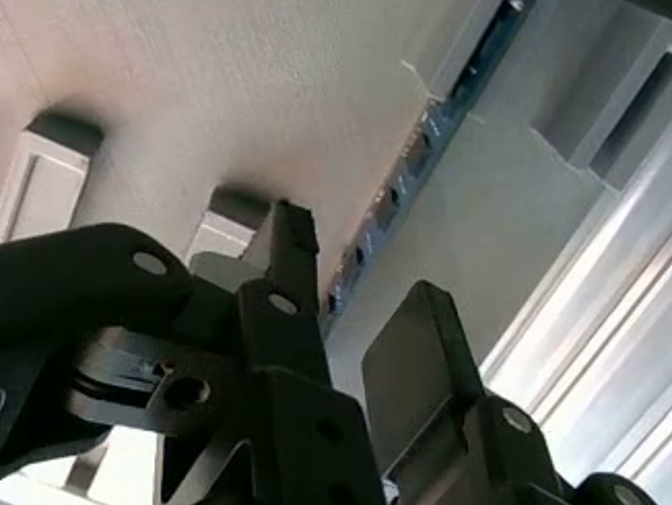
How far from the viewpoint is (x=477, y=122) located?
0.680 feet

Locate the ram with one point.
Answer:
(427, 143)

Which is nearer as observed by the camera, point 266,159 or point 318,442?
point 318,442

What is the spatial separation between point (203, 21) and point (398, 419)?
4.18 inches

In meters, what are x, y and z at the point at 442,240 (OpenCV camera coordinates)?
(0.028, -0.003, 0.220)

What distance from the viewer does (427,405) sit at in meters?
0.136

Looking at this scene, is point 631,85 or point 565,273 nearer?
point 631,85

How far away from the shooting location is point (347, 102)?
203 millimetres

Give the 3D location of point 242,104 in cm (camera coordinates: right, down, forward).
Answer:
(-2.3, -3.6, 20.3)

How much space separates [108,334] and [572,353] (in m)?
0.170

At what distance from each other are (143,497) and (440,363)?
16.0cm

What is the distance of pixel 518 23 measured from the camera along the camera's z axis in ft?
0.578

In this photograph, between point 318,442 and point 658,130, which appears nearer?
point 318,442

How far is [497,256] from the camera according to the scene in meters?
0.224

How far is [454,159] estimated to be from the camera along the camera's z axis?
211mm

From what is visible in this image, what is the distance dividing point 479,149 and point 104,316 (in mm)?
130

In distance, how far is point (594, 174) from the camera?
7.70 inches

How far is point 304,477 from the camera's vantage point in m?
0.081
